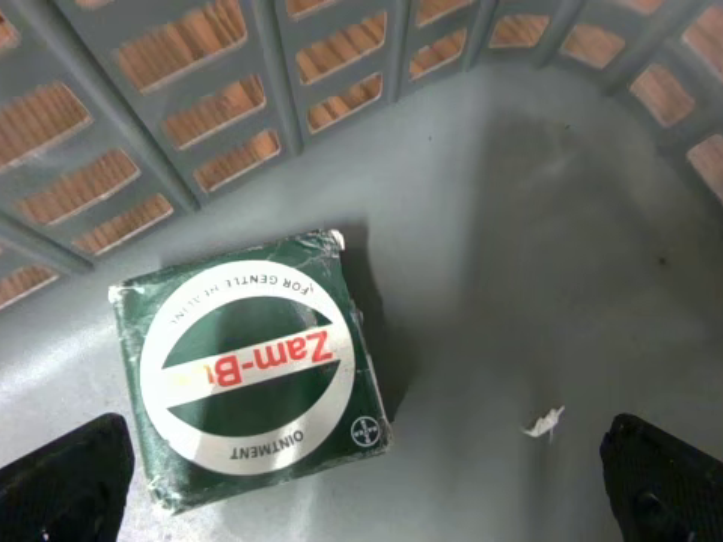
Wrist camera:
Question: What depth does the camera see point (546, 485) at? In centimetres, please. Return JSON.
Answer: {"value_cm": 15.2}

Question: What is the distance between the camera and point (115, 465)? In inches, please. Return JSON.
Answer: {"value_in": 3.6}

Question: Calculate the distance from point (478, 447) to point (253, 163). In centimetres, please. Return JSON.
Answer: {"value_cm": 11.2}

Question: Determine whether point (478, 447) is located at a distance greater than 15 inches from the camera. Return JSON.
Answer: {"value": false}

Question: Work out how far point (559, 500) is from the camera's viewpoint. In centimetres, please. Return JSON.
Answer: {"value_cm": 15.1}

